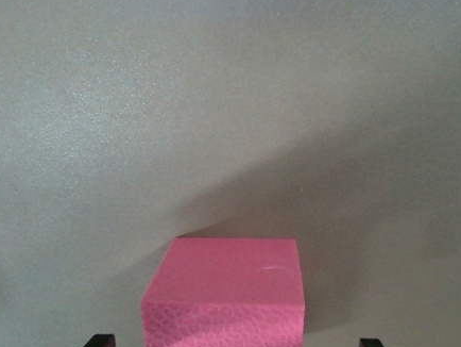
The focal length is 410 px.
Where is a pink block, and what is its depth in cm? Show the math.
Pixel: (223, 303)
Opposite edges: (143, 330), (302, 333)
Apparent size = sqrt((302 - 143)^2 + (333 - 330)^2) = 159 px
Physical size ≈ 5.9 cm
Distance from the camera = focal length * physical size / apparent size = 410 * 5.9 / 159 = 15.2 cm
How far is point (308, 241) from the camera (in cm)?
20.4
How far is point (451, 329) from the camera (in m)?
0.221
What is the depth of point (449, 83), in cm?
17.7
